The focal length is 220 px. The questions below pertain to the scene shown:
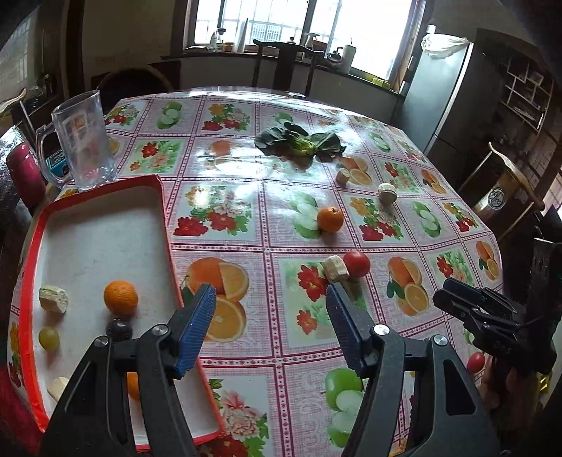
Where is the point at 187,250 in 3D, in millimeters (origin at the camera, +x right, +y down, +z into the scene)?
(-92, 22, 228)

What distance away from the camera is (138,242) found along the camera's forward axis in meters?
0.22

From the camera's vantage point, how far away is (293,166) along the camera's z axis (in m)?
0.36

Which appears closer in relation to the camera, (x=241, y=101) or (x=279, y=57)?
(x=241, y=101)

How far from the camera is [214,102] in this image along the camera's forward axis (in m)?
0.41

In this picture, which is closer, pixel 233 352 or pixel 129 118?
pixel 233 352

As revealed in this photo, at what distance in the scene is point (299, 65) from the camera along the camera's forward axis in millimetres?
1144

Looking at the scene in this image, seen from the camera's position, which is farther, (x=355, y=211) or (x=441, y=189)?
(x=441, y=189)

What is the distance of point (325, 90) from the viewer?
1316mm

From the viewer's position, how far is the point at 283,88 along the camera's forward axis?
1.22 meters

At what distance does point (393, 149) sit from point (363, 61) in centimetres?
145.9

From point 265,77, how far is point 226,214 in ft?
4.52

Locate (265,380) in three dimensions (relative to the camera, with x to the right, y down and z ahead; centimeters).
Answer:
(-0.5, 13.0, 15.6)

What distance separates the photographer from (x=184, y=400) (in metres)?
0.13

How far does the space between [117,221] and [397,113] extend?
2.00 meters

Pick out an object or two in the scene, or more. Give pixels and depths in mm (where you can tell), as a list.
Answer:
- pale chunk (336, 268): 218 mm
- dark grape (118, 329): 138 mm
- printed tablecloth (246, 197): 295 mm
- green grape (48, 338)
- tomato (355, 264): 226 mm
- small red fruit (475, 362)

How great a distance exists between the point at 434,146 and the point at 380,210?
1303mm

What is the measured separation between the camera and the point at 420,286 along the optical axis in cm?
24.5
